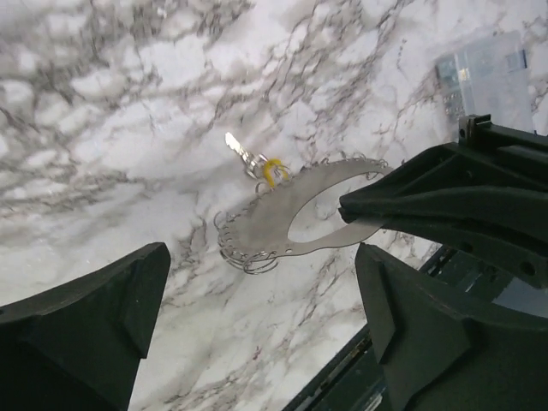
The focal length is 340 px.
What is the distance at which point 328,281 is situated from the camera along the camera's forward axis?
0.387 metres

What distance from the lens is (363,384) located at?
0.422 m

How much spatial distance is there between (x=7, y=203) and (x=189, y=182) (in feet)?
0.447

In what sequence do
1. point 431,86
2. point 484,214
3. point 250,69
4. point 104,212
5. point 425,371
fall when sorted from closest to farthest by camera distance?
point 425,371 → point 484,214 → point 104,212 → point 250,69 → point 431,86

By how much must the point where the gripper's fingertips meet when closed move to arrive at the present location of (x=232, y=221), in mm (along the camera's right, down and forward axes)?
(-36, -8, 175)

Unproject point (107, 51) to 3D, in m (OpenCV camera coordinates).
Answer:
(-0.138, -0.129, 0.271)

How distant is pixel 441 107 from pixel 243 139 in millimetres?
303

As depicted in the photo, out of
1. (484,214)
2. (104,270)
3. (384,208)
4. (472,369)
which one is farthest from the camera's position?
(384,208)

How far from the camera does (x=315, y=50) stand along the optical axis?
1.192 feet

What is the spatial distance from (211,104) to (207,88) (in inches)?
0.56

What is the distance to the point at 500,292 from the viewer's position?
55.1 centimetres

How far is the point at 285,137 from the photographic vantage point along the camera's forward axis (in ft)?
1.153

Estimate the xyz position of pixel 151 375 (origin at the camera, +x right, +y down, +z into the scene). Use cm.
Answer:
(-11.2, 14.9, 29.9)

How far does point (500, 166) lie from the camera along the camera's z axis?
18.1cm

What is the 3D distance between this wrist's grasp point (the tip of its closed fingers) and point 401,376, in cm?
7.2

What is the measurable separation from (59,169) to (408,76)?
40.6 centimetres

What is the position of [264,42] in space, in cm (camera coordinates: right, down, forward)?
(-1.3, -16.8, 33.5)

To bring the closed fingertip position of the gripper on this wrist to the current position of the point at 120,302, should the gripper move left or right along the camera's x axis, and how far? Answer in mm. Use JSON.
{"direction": "left", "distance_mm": 43}

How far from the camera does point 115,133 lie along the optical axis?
0.908ft

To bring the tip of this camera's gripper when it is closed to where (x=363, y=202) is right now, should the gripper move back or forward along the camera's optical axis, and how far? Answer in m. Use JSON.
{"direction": "forward", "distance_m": 0.071}

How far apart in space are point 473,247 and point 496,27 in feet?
1.646

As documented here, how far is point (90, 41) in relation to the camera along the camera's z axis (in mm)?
265

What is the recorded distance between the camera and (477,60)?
0.434 m

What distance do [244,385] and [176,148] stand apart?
0.809ft

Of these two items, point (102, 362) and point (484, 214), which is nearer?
point (102, 362)

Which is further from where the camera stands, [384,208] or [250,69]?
[250,69]
